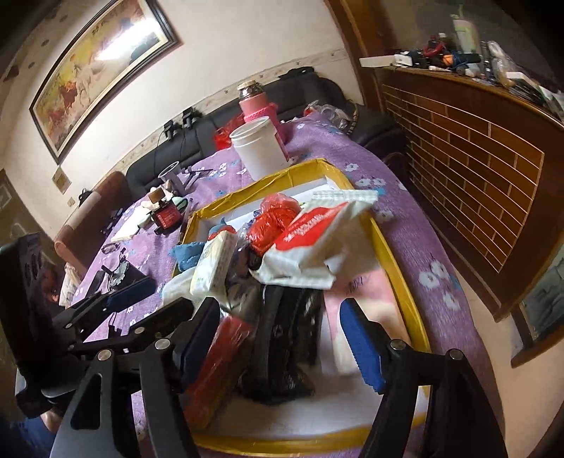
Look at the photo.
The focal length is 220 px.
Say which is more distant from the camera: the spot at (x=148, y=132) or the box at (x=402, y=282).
spot at (x=148, y=132)

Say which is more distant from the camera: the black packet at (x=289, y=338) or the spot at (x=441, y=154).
spot at (x=441, y=154)

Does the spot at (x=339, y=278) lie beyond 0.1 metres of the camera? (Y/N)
Y.

